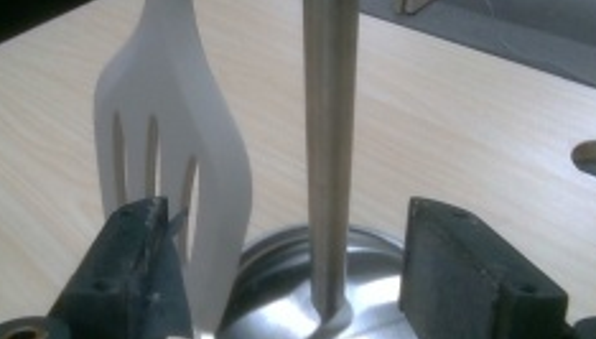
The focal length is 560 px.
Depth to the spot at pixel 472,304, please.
3.2 inches
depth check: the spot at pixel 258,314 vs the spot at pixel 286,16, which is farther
the spot at pixel 286,16
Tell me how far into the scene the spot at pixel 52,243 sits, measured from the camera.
14.3 inches
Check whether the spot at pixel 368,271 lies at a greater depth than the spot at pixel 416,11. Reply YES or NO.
NO
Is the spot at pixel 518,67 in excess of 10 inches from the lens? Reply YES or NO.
YES
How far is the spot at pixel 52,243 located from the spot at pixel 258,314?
6.3 inches
